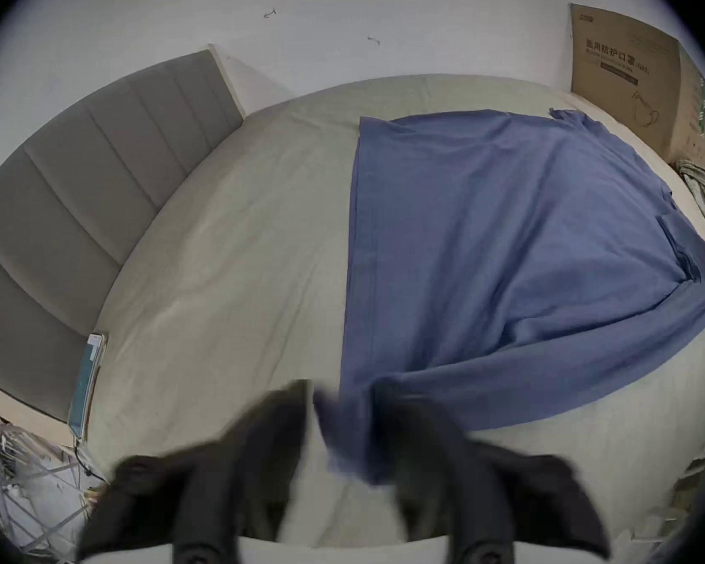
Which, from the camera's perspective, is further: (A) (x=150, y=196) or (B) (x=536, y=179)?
(A) (x=150, y=196)

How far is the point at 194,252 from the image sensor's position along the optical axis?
259mm

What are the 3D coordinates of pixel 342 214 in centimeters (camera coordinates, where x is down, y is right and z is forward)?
(-6.7, -1.0, 23.3)

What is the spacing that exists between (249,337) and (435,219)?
180 mm

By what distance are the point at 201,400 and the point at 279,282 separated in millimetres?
117

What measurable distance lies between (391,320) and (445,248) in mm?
72

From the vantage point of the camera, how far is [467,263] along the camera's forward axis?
16.5cm

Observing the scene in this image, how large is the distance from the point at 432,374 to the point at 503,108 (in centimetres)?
56.7

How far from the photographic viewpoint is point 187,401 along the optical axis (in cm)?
14.6

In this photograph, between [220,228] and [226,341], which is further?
[220,228]

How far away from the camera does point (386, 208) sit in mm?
218

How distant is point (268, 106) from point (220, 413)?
107.3 cm

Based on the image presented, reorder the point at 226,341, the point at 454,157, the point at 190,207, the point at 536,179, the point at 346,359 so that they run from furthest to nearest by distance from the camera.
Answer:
the point at 190,207, the point at 454,157, the point at 536,179, the point at 226,341, the point at 346,359

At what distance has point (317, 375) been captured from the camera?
5.69 inches

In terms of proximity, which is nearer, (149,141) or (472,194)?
(472,194)

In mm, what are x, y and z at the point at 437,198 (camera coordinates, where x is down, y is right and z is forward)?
(-79, 81, 210)

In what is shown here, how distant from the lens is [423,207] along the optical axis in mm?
207

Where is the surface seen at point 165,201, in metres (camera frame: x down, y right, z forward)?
(-0.193, -0.440, 0.435)

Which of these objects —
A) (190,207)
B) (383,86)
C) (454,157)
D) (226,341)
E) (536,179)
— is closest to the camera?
(226,341)

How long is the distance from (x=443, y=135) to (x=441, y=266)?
233 mm

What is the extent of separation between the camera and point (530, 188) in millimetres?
190

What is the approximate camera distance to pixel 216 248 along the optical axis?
9.81 inches

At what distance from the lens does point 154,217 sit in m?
0.405
